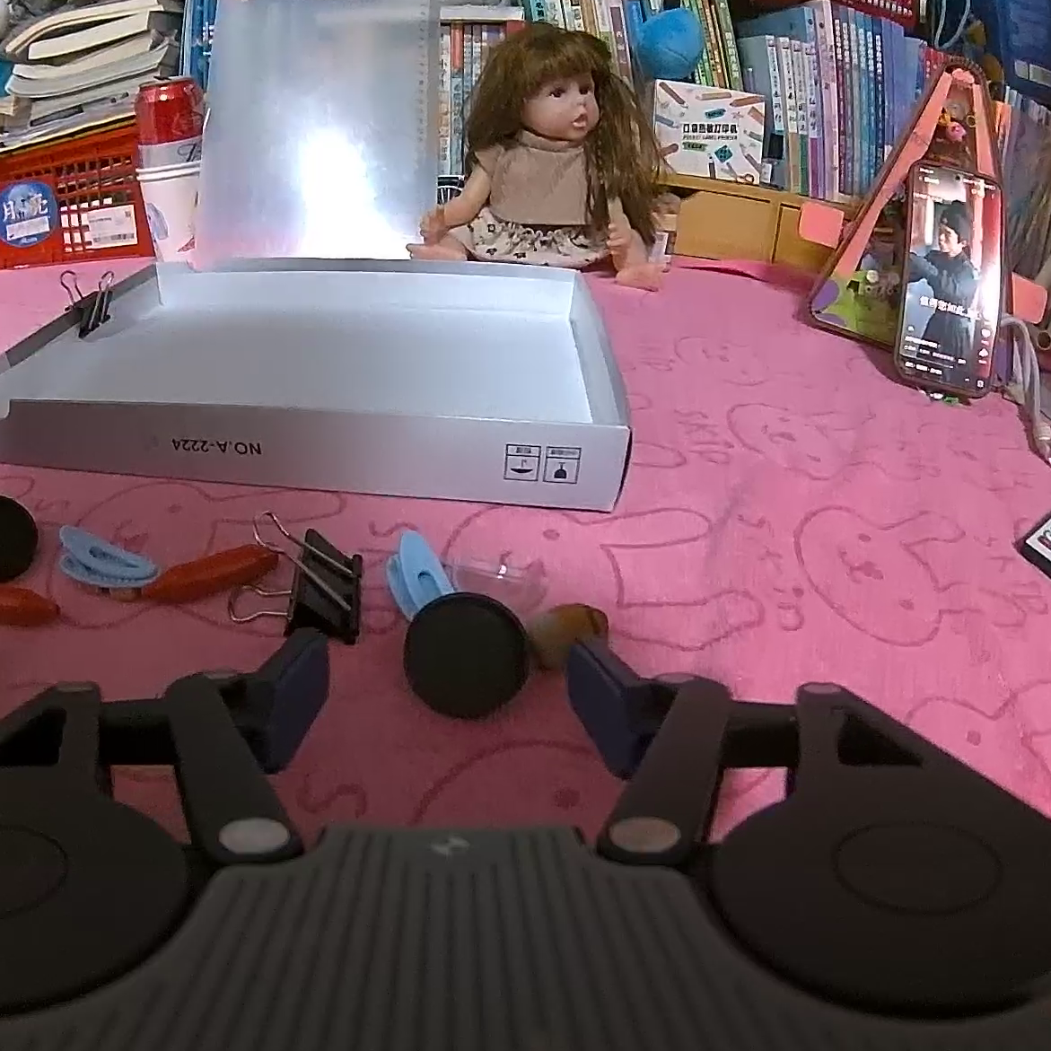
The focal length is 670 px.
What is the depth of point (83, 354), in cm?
35.3
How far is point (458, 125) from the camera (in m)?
0.56
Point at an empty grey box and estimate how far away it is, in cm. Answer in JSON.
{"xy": [298, 449], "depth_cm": 24.0}
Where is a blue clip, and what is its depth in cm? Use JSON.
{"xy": [414, 570], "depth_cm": 19.5}
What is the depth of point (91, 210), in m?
0.60
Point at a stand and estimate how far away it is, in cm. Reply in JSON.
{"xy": [871, 267], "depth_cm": 43.0}
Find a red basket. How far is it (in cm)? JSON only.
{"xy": [29, 211], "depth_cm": 60.4}
